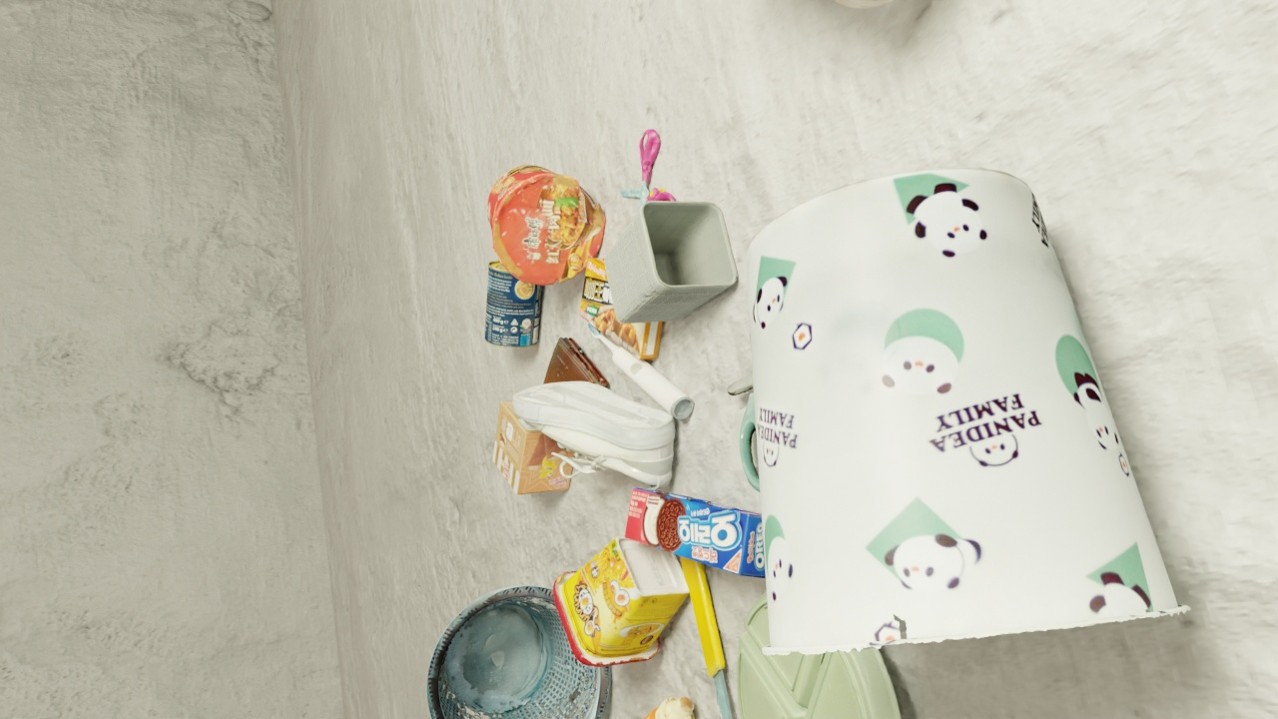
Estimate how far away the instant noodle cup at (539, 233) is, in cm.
113.0
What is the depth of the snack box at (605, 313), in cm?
105.7
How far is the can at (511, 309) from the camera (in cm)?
127.2
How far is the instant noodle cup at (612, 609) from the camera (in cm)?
100.4
